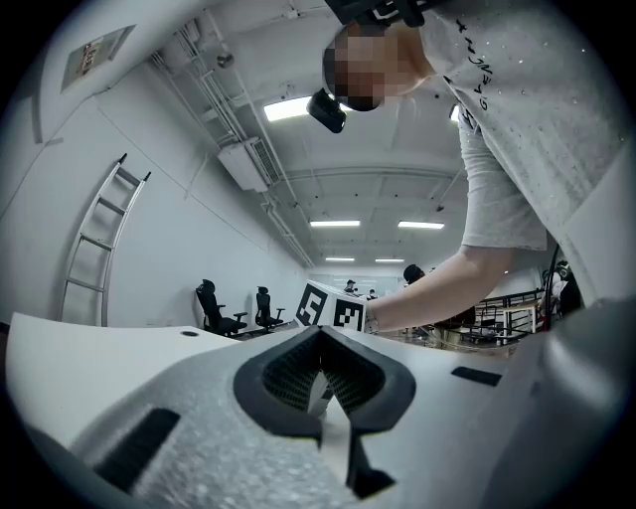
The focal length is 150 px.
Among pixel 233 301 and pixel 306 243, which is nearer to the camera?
pixel 233 301

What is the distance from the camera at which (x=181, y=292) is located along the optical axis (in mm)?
1741

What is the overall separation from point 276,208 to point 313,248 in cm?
350.3

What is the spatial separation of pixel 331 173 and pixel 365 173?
725 mm

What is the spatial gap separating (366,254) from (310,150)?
17.953 ft

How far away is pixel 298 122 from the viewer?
6.886 feet

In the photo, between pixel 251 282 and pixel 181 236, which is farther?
pixel 251 282

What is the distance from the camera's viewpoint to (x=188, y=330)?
397mm

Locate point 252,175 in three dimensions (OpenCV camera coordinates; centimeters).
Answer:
(-122.0, -143.6, 248.6)

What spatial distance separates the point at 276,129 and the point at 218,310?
324.4 centimetres

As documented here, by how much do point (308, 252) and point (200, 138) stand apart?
5.81 metres

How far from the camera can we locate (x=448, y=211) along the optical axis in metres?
3.80

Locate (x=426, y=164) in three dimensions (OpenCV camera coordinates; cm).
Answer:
(230.9, -187.7, 251.5)

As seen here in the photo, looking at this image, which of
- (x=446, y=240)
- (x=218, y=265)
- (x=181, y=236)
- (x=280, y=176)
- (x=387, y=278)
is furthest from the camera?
(x=387, y=278)

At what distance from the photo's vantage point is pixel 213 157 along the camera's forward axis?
2096 millimetres

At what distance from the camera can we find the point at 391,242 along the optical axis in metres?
6.47

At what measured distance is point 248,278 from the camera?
11.624 ft

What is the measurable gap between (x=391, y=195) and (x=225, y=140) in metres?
4.08

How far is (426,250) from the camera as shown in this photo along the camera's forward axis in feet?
20.36

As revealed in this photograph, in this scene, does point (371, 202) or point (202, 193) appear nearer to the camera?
point (202, 193)

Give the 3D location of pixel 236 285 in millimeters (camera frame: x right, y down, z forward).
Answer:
(-1838, 747, 3059)

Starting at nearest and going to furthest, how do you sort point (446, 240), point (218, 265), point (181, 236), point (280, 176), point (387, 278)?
1. point (181, 236)
2. point (218, 265)
3. point (280, 176)
4. point (446, 240)
5. point (387, 278)

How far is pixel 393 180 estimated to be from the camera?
329.7 cm
